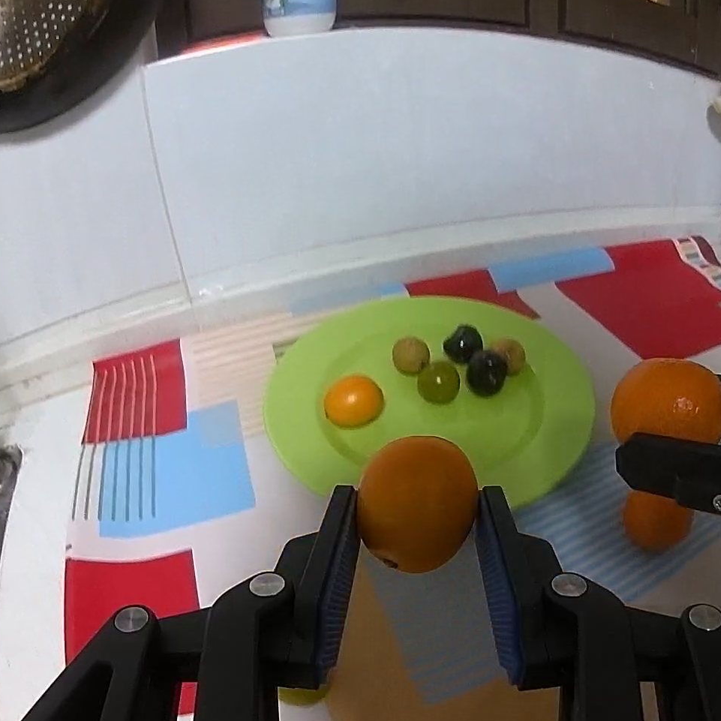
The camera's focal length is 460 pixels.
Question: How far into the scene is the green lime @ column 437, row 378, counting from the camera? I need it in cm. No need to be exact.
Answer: 30

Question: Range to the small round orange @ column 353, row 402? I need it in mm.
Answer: 283

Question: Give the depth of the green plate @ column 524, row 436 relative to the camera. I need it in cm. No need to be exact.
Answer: 29

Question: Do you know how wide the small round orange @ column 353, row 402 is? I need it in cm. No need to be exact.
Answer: 4

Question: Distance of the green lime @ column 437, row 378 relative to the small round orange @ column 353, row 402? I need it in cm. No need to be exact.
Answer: 6

